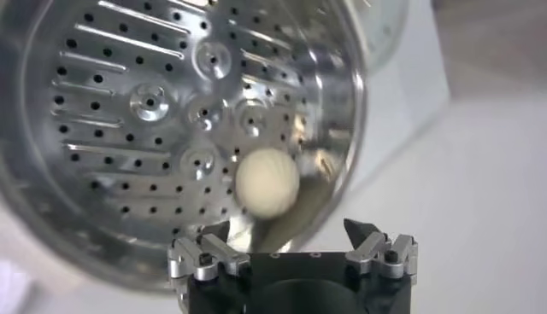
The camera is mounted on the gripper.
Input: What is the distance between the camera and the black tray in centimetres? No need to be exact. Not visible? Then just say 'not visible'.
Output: not visible
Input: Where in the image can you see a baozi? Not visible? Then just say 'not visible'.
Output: x=267, y=183
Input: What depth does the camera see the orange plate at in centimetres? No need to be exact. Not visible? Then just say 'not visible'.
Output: not visible
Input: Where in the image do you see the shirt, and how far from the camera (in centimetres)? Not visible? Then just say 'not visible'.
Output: not visible
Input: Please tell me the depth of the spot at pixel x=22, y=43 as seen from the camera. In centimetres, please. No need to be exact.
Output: 20
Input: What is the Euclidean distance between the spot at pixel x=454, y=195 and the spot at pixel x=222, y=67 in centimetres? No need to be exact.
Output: 46
